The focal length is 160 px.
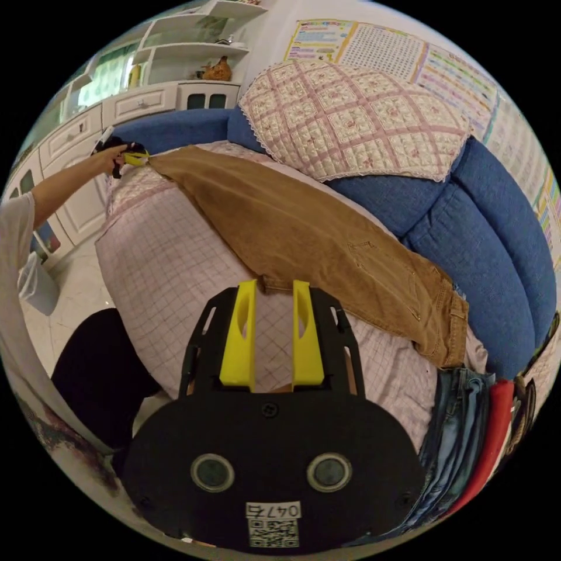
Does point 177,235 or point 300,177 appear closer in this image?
point 177,235

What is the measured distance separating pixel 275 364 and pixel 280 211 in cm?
62.5

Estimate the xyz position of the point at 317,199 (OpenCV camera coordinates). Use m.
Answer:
(0.202, -0.510, 0.882)

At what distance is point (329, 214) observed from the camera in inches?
32.51

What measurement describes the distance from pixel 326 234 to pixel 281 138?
943mm

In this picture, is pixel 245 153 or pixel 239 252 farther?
pixel 245 153

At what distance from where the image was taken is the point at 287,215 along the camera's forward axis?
70.2 centimetres

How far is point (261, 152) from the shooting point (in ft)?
3.73

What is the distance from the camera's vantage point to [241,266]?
53.5 centimetres

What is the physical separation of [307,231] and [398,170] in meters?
0.70

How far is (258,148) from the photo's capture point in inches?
44.30

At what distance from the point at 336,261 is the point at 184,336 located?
1.931ft

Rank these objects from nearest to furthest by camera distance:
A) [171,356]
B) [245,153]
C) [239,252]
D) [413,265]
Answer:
1. [171,356]
2. [239,252]
3. [413,265]
4. [245,153]

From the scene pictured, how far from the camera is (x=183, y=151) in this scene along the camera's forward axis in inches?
41.25

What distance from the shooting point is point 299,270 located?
527mm

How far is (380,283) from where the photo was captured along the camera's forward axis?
60.6cm

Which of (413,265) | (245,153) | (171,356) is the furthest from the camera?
(245,153)

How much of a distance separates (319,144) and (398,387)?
136.2 centimetres

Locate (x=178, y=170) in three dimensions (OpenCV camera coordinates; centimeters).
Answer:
(-66.8, -73.9, 78.0)

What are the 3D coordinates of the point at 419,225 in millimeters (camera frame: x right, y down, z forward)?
(872, -386, 795)

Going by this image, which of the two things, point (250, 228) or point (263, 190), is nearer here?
point (250, 228)

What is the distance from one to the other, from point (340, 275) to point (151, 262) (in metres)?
0.70

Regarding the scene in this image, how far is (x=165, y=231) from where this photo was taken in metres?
0.56
